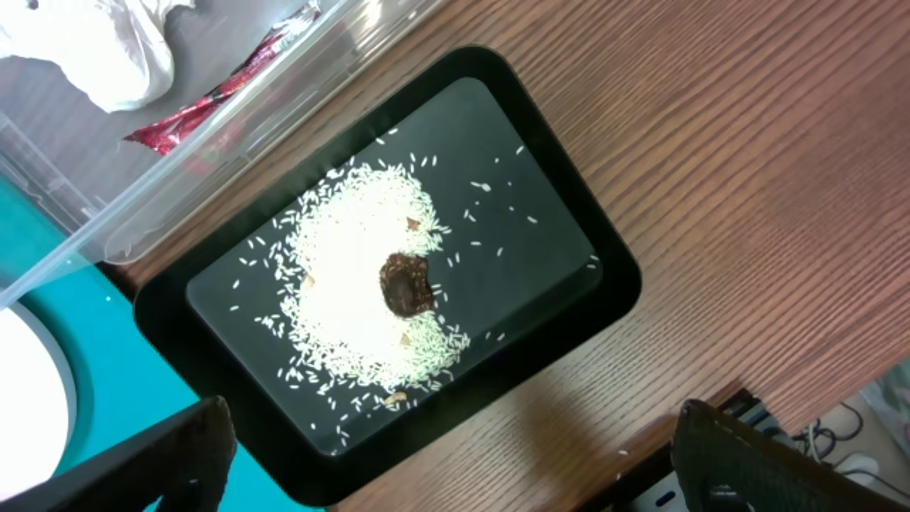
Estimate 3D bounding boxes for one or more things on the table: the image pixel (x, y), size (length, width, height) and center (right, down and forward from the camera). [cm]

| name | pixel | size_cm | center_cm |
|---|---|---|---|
| black tray | [532, 266] | [27.8, 20.0, 3.1] | [-4.0, 2.1, 30.3] |

